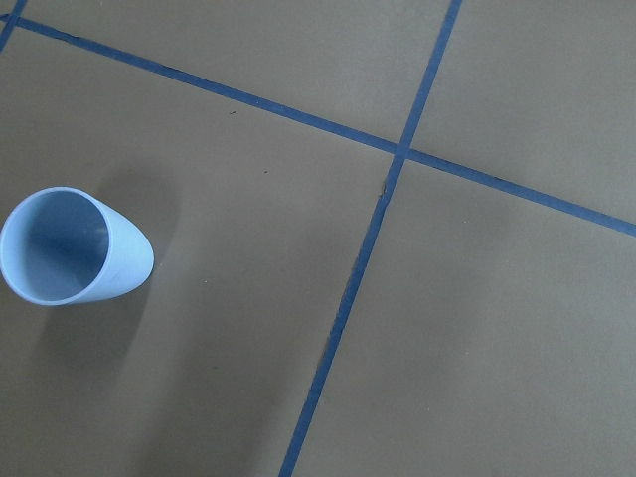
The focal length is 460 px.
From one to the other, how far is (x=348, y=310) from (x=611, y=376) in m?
0.226

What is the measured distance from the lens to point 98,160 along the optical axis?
1.384ft

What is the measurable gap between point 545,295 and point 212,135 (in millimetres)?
327

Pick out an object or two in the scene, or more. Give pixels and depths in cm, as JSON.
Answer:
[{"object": "pale blue cup", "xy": [70, 247], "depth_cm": 38.1}]

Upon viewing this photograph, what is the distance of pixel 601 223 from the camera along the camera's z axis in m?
0.403

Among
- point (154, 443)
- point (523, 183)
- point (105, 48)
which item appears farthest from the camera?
point (105, 48)

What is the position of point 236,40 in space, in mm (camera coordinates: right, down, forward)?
(-79, -188, 438)

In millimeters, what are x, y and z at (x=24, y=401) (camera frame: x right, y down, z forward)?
(-252, 141, 390)

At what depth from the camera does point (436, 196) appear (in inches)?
16.17

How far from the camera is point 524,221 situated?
405 millimetres

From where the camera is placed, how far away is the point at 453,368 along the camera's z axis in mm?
388

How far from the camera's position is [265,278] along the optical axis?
1.320ft

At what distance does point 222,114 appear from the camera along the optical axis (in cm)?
42.6

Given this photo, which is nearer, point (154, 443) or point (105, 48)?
point (154, 443)

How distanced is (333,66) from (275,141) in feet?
0.298

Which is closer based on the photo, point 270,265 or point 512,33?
point 270,265

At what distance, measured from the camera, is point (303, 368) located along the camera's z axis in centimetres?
39.0

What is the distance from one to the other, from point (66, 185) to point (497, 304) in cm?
39.9
